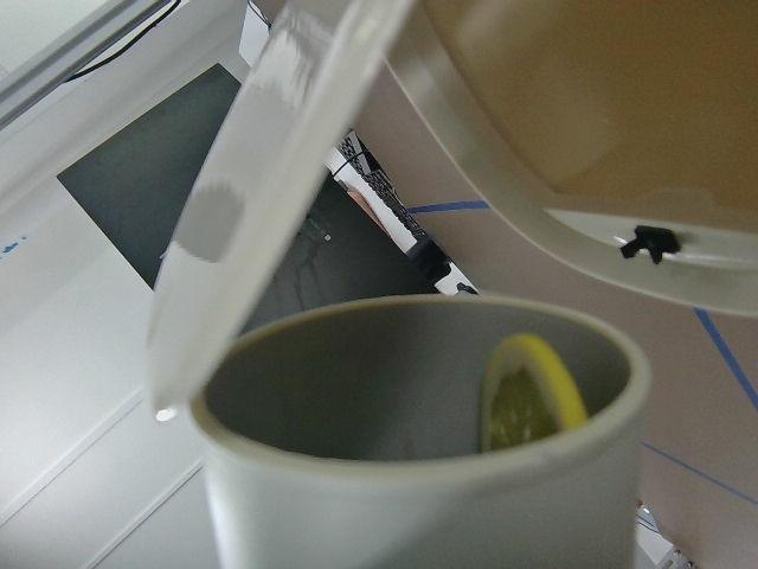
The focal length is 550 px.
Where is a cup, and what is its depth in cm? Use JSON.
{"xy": [335, 415], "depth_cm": 14.1}
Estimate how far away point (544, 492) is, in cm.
7.6
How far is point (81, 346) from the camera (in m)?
2.422
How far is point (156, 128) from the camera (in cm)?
87.7
